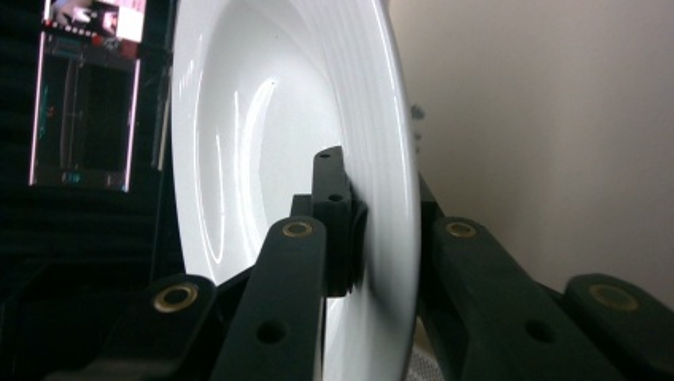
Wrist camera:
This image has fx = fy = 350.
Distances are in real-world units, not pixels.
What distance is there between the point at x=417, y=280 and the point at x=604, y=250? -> 8.7 cm
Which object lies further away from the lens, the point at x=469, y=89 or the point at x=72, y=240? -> the point at x=72, y=240
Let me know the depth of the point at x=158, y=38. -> 138.1 cm
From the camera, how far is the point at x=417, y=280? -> 7.3 cm
